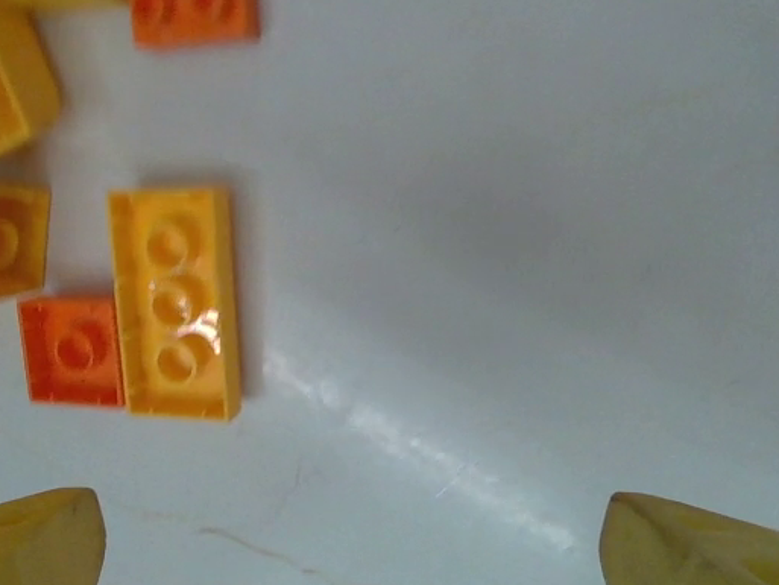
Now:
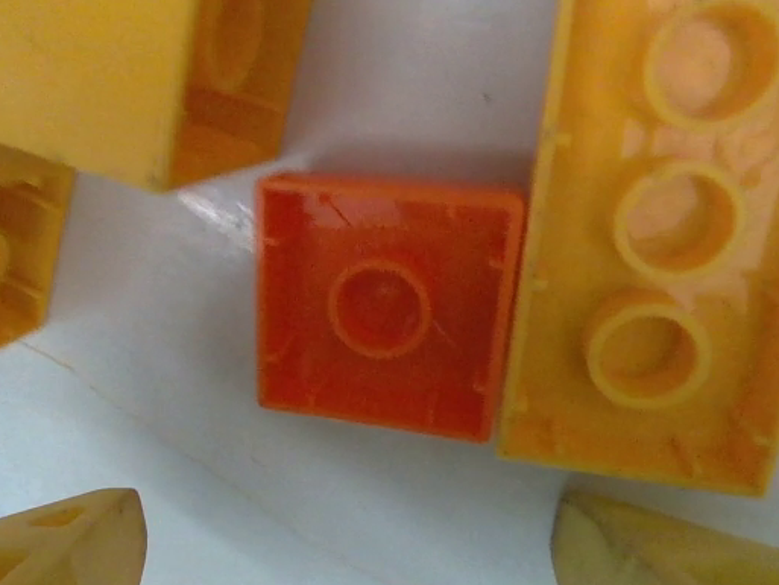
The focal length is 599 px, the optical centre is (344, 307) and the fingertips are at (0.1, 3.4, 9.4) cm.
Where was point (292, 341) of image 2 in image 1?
[42, 371]
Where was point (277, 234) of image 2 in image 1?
[28, 324]
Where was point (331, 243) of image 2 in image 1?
[51, 326]
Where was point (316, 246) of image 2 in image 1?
[45, 328]
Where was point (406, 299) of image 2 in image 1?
[83, 348]
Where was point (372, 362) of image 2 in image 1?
[76, 378]
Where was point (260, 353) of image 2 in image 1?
[27, 378]
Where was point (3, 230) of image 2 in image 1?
out of view
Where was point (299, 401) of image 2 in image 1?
[46, 397]
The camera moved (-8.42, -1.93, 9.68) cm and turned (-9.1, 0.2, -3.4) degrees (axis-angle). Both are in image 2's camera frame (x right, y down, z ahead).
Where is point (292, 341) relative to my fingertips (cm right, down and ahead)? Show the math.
Same point in image 1: (42, 371)
Lens distortion: small
With the camera's turn undone = (42, 371) rotated by (9.1, -0.2, 3.4) degrees = (40, 258)
Shift in x = 40 - 292 = -252 px
Pixels from centre = 40 - 344 = -304 px
Depth = (focal length · move right - pixels from centre · move ahead) / shift = (599 · (-8.42) - (-304) · 9.68) / (-252) = (-5043.58 - (-2942.72)) / (-252) = -2100.86 / (-252) = 8.3 cm
Right of the camera = (x - centre x) · depth / focal length = (292 - 344) · 8.3 / 599 = -0.7 cm
Down from the camera = (y - centre y) · depth / focal length = (341 - 307) · 8.3 / 599 = 0.5 cm
From the fingertips = (right, down, depth) - fingertips = (-0.7, 0.5, 8.3) - (0.1, 3.4, 9.4) = (-0.8, -2.9, -1.1) cm
Between the fingers? no
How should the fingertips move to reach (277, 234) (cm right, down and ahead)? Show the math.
Same point in image 1: (28, 324)
Lens distortion: small
With the camera's turn undone = (28, 324) rotated by (9.1, -0.2, 3.4) degrees = (24, 209)
Shift in x = 24 - 277 = -253 px
Pixels from centre = 24 - 344 = -320 px
Depth = (focal length · move right - pixels from centre · move ahead) / shift = (599 · (-8.42) - (-320) · 9.68) / (-253) = (-5043.58 - (-3097.6)) / (-253) = -1945.98 / (-253) = 7.7 cm
Right of the camera = (x - centre x) · depth / focal length = (277 - 344) · 7.7 / 599 = -0.9 cm
Down from the camera = (y - centre y) · depth / focal length = (234 - 307) · 7.7 / 599 = -0.9 cm
From the fingertips = (right, down, depth) - fingertips = (-0.9, -0.9, 7.7) - (0.1, 3.4, 9.4) = (-1.0, -4.3, -1.7) cm
Between the fingers? no
